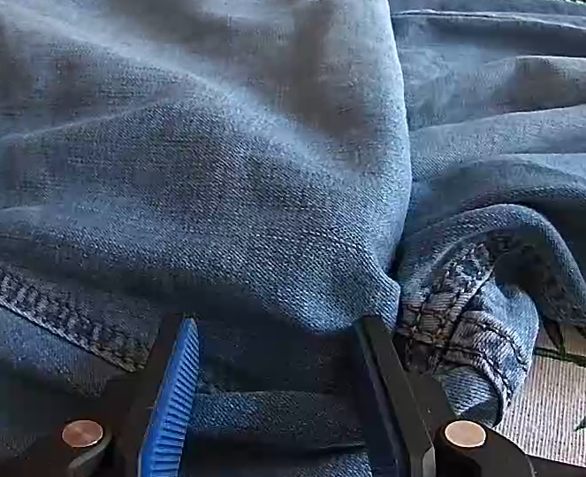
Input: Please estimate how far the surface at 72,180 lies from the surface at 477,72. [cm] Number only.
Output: 15.3
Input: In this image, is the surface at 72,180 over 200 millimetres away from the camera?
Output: no
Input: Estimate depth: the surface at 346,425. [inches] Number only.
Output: 4.4
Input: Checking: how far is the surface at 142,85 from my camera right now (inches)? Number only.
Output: 6.8
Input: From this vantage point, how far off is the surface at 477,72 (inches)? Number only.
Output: 7.8
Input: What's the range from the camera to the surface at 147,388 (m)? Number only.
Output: 0.090
